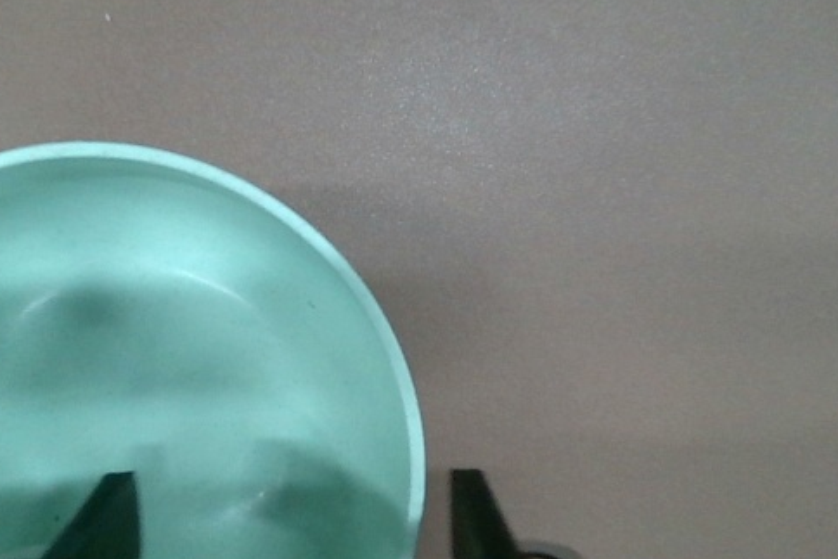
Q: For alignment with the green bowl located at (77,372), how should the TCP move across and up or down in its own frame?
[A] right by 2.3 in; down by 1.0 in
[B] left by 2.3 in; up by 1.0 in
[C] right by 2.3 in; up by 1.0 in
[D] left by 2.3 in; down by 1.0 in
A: B
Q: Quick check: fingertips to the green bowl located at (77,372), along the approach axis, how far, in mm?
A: 15 mm.
